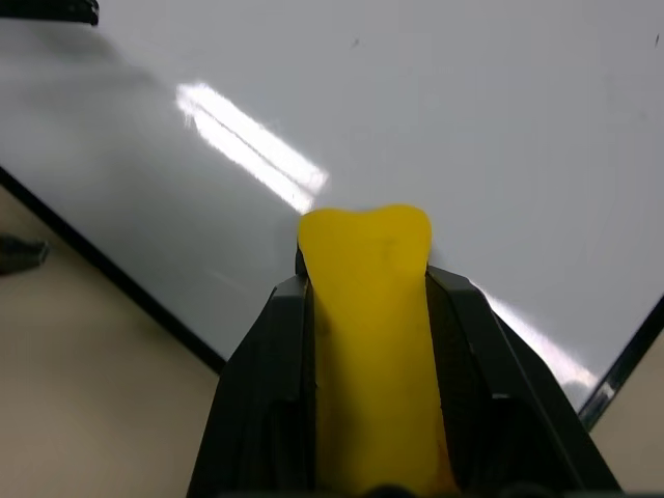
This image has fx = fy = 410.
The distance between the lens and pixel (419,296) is 0.095 m.
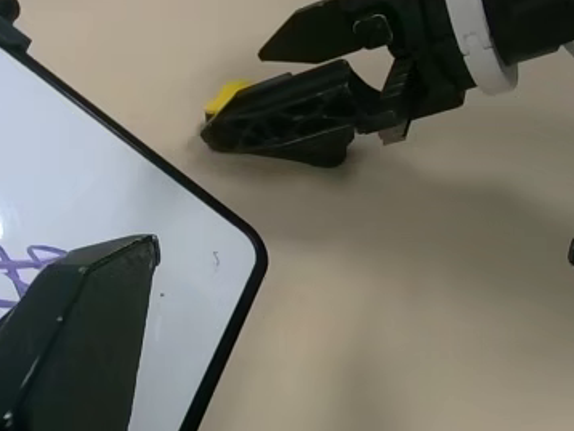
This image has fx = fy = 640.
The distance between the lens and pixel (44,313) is 0.070 m.
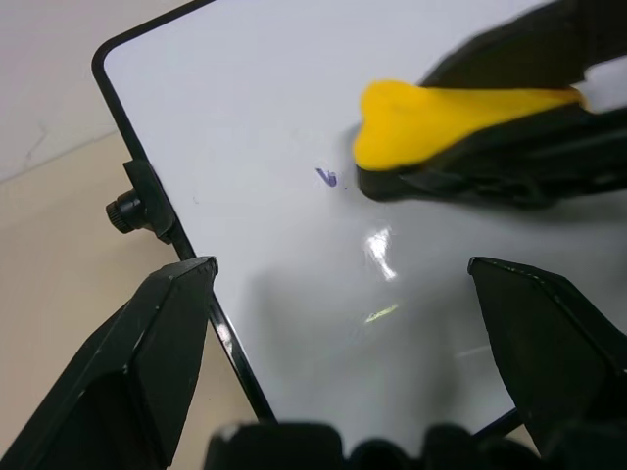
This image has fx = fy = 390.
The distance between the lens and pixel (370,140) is 0.117 m.
